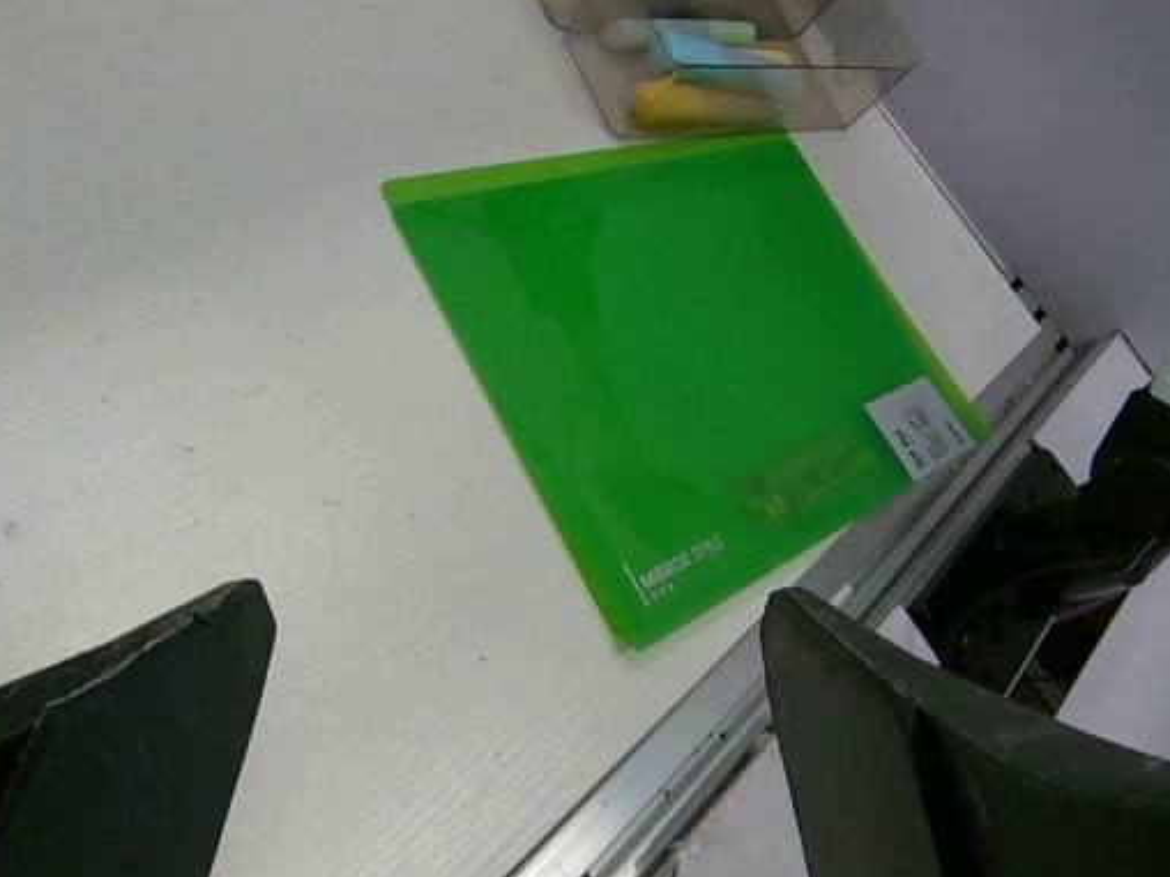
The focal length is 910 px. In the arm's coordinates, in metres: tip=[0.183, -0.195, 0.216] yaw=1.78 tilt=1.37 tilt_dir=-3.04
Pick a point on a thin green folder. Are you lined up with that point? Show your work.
Thin green folder: pixel (712, 385)
Where the gripper would land if lowered straight down: (252, 779)
Offset right in the image ≈ 0.205 m
Offset up in the image ≈ 0.217 m
Image right, in the arm's axes = (cos(yaw), sin(yaw)) = (cos(1.78), sin(1.78)) = (-0.208, 0.978)
Image up, in the arm's axes = (-sin(yaw), cos(yaw)) = (-0.978, -0.208)
Move = offset right × image right + offset up × image up = 0.205 × (-0.208, 0.978) + 0.217 × (-0.978, -0.208) = (-0.255, 0.155) m
Target = tip + move = (0.183, -0.195) + (-0.255, 0.155) = (-0.072, -0.040) m
Length of the move = √((-0.255)² + 0.155²) = 0.298 m
Lined up (within 0.02 m)? 0.298 ≥ 0.02, so no
